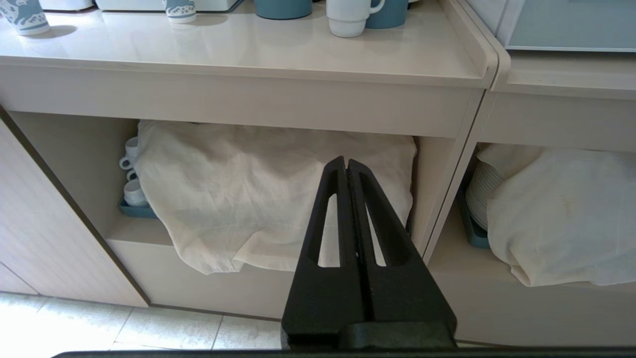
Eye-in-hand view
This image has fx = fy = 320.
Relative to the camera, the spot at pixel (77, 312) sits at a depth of 112.4 cm.
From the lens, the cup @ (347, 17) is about 53.1 cm away.
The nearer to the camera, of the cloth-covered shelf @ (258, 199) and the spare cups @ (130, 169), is the cloth-covered shelf.
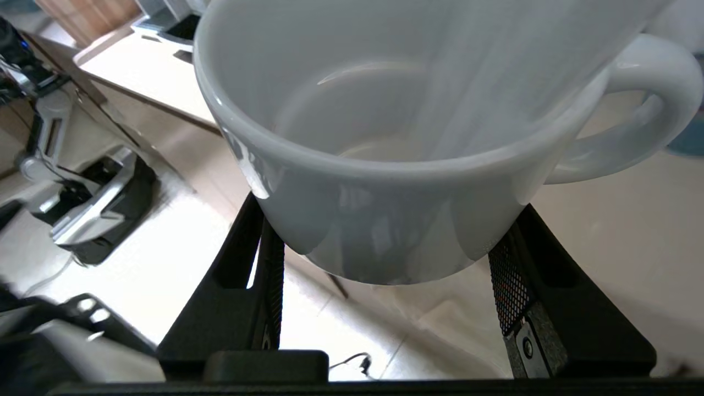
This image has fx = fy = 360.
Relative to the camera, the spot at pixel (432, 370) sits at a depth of 112.7 cm.
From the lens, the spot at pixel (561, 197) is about 40.5 cm away.
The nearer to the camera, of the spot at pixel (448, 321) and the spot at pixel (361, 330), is the spot at pixel (448, 321).
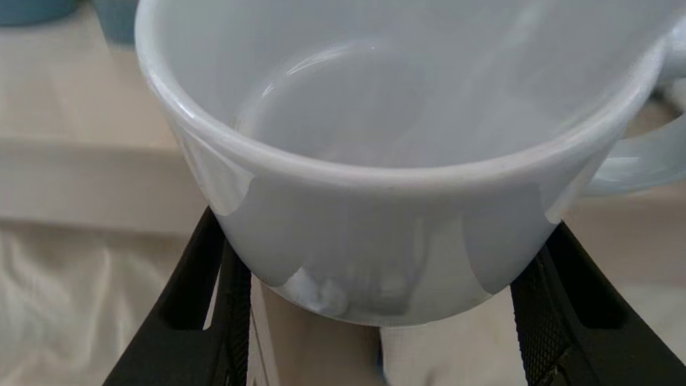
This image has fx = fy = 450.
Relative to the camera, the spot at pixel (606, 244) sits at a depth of 35.1 cm.
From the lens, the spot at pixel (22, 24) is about 55.7 cm away.
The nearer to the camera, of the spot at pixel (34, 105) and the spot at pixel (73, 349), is the spot at pixel (34, 105).
